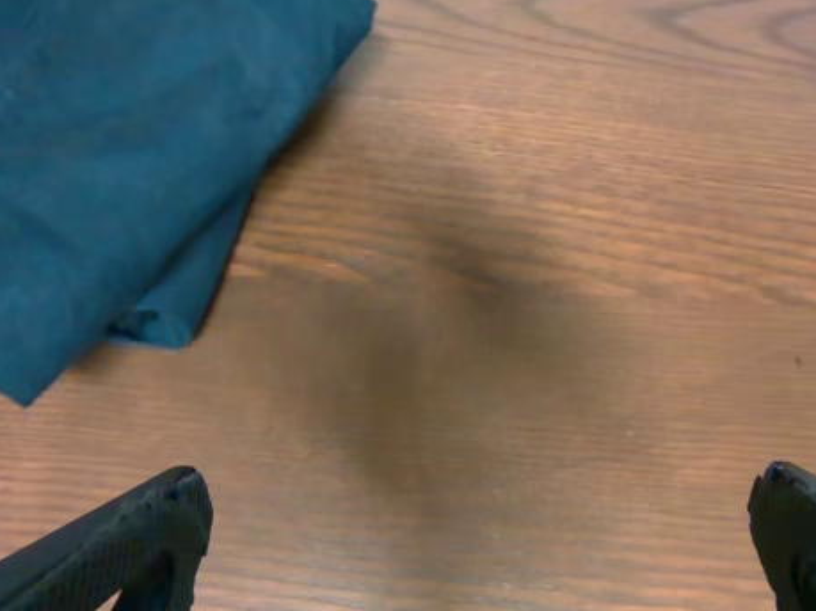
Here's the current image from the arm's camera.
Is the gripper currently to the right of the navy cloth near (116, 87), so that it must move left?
yes

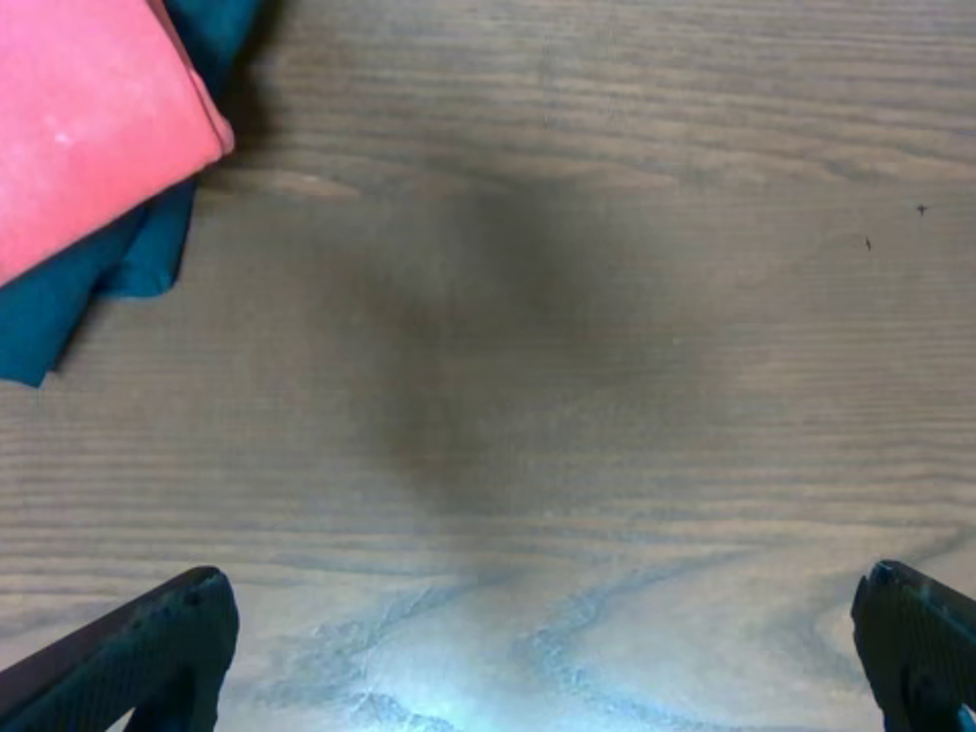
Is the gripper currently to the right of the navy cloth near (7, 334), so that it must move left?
yes

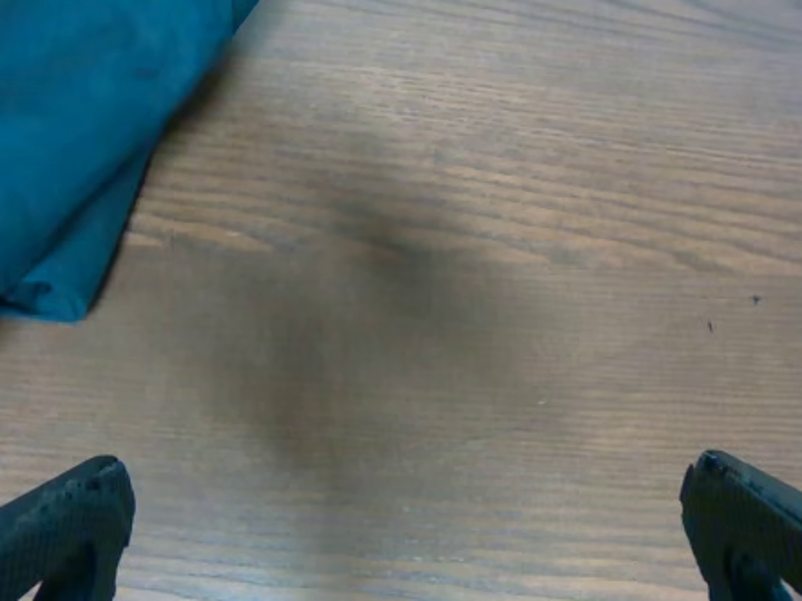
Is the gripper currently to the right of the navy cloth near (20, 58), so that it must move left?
yes

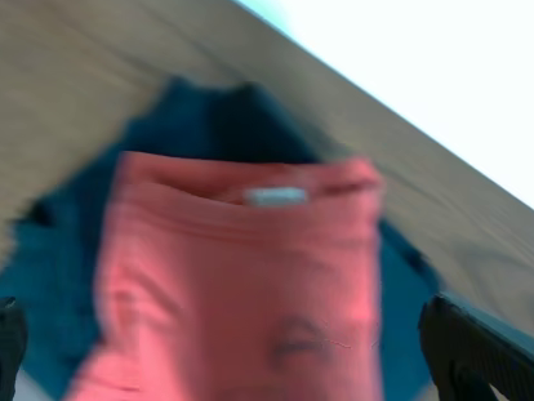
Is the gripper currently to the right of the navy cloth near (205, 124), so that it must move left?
yes

